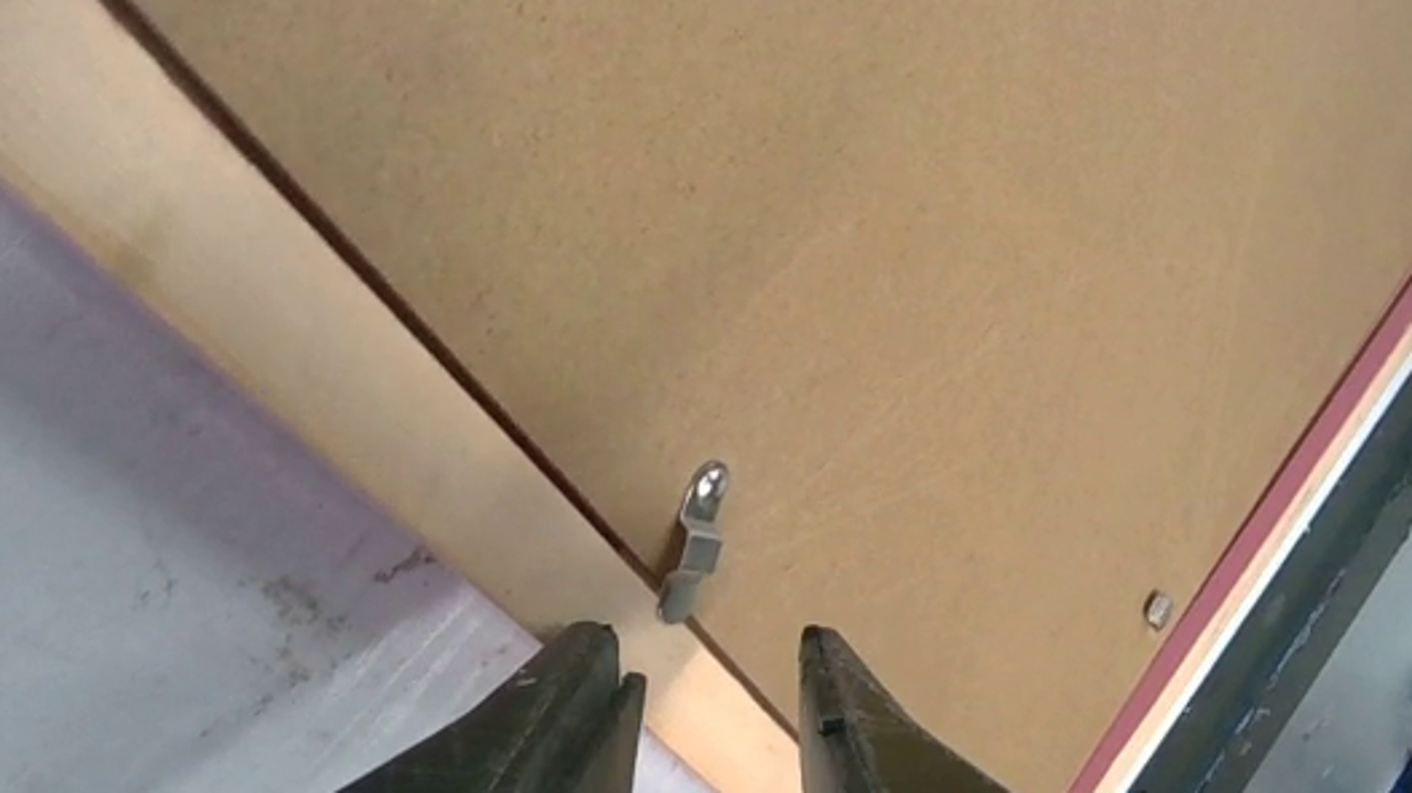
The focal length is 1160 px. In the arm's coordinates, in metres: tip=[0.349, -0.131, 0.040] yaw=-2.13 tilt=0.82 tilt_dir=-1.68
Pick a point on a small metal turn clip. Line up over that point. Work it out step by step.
Small metal turn clip: pixel (695, 545)
Where the gripper would land: (598, 572)
Error right in the image ≈ 0.018 m
Error up in the image ≈ -0.004 m
Image right, in the arm's axes = (cos(yaw), sin(yaw)) = (cos(-2.13), sin(-2.13)) = (-0.531, -0.848)
Image up, in the arm's axes = (-sin(yaw), cos(yaw)) = (0.848, -0.531)
Move = error right × image right + error up × image up = 0.018 × (-0.531, -0.848) + (-0.004) × (0.848, -0.531) = (-0.013, -0.013) m
New position = tip + move = (0.349, -0.131) + (-0.013, -0.013) = (0.336, -0.144) m
Distance to move = √((-0.013)² + (-0.013)²) = 0.018 m
Lined up to begin with (within 0.02 m)? 0.018 < 0.02, so yes
